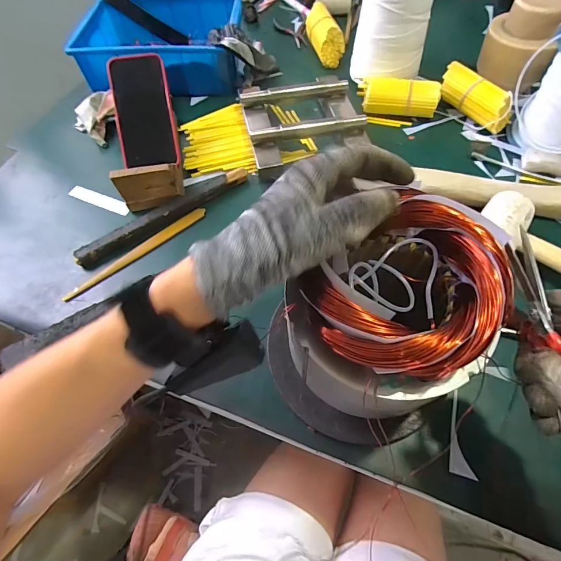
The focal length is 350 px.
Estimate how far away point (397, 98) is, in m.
0.552
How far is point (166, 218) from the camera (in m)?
0.485
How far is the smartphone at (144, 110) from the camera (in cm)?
51.5
